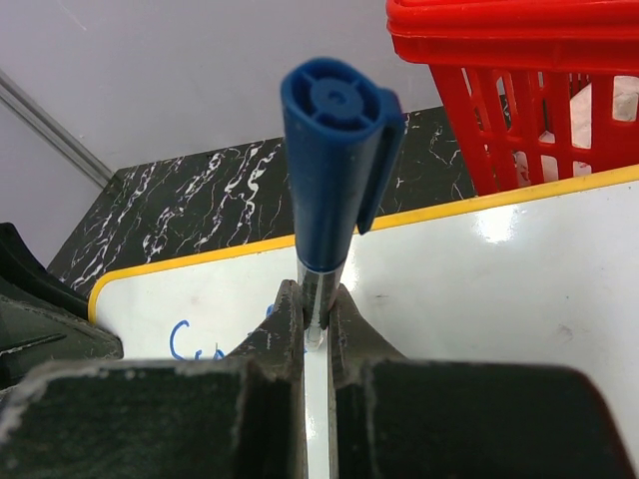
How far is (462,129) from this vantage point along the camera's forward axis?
21.3 cm

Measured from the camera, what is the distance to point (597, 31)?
12.1 centimetres

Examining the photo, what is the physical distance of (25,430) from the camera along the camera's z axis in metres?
0.03

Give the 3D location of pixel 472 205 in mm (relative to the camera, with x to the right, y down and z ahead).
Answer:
(67, -18, 176)

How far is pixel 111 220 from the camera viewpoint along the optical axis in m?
0.67

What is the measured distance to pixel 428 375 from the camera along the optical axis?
0.03 metres

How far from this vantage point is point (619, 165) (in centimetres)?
16.9

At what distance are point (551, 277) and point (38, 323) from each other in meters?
0.28

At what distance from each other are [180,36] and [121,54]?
0.11m

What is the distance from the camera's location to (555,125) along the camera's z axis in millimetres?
173

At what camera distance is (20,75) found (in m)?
0.63

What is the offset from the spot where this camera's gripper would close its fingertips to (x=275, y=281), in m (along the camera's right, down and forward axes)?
(-0.024, 0.001, 0.063)

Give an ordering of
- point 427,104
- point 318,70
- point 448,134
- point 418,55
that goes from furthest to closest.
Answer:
1. point 427,104
2. point 448,134
3. point 418,55
4. point 318,70

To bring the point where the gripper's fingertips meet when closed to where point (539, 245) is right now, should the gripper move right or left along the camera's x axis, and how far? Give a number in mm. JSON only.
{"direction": "right", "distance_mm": 92}

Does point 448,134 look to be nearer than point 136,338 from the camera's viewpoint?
No

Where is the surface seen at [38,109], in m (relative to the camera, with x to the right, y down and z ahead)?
(-0.497, -0.235, 0.674)

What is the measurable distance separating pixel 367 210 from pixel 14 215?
0.78 m

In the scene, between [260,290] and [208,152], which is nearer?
[260,290]

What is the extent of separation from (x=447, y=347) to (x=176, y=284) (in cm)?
15.8

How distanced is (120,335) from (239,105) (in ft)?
1.39

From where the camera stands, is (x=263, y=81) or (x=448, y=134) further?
(x=263, y=81)

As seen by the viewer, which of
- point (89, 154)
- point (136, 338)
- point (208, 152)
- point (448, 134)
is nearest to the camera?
point (136, 338)

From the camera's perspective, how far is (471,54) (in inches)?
6.26

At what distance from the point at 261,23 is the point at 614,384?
0.49 metres

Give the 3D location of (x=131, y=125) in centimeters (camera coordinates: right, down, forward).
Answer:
(-33.1, -20.5, 66.9)

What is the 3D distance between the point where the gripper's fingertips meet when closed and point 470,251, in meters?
0.07

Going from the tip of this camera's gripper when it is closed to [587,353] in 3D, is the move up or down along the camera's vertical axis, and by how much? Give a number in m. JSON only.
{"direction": "down", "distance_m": 0.023}
